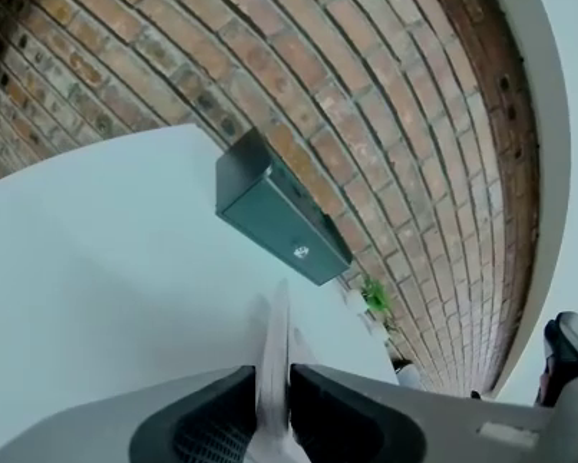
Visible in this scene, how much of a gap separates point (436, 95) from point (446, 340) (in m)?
1.036

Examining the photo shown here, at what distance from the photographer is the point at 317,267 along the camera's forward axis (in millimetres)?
342

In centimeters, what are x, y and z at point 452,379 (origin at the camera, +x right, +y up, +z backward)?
(124.1, -105.4, -118.4)

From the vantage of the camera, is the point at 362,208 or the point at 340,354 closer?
the point at 340,354

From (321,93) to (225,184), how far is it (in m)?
0.266

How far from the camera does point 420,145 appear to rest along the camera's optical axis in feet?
1.390

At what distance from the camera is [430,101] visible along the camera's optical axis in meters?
0.378

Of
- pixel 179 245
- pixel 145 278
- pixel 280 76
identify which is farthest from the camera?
pixel 280 76

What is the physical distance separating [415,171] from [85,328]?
56.8 cm

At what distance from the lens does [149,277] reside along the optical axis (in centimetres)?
12.0

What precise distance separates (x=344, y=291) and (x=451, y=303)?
511 millimetres

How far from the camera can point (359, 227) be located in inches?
20.15

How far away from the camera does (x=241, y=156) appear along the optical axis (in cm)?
27.1

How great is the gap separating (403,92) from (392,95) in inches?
1.04

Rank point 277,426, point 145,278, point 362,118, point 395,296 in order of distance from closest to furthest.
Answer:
1. point 277,426
2. point 145,278
3. point 362,118
4. point 395,296

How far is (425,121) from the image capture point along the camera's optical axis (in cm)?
39.9

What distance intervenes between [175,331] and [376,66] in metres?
0.497

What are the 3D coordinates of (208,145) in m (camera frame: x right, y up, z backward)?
(-0.135, 0.150, -0.348)

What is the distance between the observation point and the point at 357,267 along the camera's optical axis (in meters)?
0.572

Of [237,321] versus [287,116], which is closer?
[237,321]

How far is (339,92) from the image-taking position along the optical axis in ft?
1.212

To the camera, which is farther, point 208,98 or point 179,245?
point 208,98

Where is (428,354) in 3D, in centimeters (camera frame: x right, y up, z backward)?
(71.8, -60.5, -89.5)
